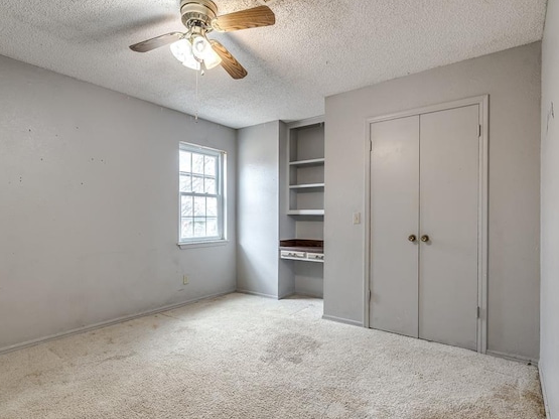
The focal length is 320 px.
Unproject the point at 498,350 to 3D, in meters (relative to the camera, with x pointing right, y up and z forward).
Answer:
(1.75, -1.13, 2.48)

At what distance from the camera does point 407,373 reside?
2.24 metres

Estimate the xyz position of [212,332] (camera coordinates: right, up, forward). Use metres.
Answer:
(-0.66, -1.20, 3.02)

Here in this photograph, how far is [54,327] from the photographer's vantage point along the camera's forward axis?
2871 mm

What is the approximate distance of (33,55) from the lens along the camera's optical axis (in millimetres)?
2658

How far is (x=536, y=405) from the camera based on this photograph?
6.00 ft

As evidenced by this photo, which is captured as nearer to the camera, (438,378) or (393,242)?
(438,378)

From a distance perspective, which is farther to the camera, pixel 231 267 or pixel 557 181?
pixel 231 267

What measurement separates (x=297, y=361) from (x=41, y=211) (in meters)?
2.57

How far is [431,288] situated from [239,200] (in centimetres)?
294

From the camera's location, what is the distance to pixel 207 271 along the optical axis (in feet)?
14.3

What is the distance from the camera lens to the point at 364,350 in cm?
264

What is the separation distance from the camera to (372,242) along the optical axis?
316 cm

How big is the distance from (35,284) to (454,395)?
3.40 m

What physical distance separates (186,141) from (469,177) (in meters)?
3.22

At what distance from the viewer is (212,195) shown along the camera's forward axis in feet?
15.0

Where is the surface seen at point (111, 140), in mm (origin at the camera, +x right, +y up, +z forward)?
(-1760, 718, 3333)

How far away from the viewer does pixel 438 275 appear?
9.14 ft

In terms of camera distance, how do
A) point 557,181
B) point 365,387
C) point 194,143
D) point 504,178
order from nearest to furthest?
point 557,181 → point 365,387 → point 504,178 → point 194,143

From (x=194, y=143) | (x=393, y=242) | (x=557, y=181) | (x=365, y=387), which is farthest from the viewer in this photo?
(x=194, y=143)

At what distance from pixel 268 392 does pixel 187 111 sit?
3343 millimetres

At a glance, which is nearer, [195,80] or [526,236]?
[526,236]

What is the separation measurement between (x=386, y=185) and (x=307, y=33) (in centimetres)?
154
